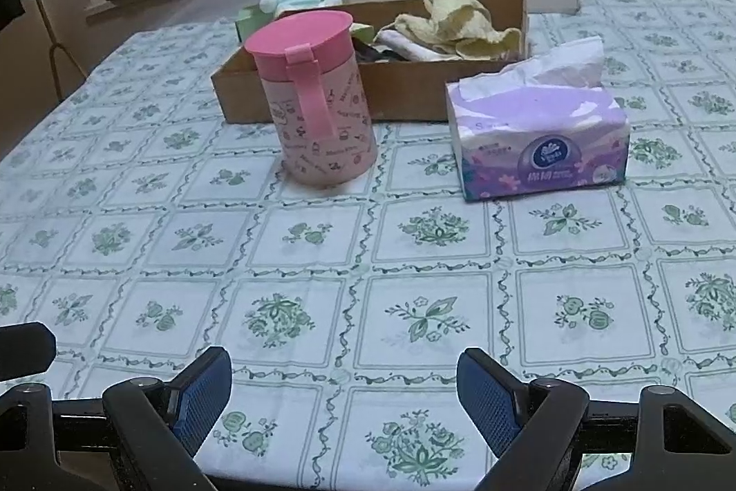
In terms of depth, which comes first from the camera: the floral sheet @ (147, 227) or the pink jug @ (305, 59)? the pink jug
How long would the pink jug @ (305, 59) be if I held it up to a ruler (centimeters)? 15.9 centimetres
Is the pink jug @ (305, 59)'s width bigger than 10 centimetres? no
